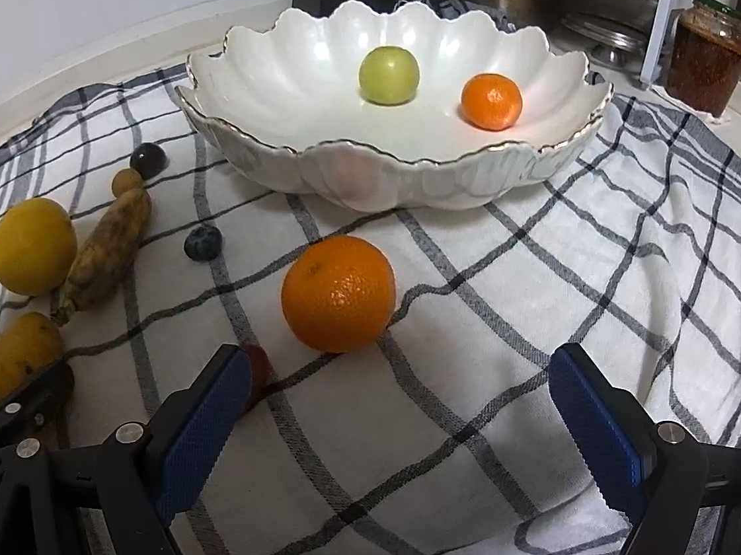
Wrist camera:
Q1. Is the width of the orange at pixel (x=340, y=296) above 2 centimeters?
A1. Yes.

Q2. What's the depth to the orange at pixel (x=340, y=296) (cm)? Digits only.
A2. 14.4

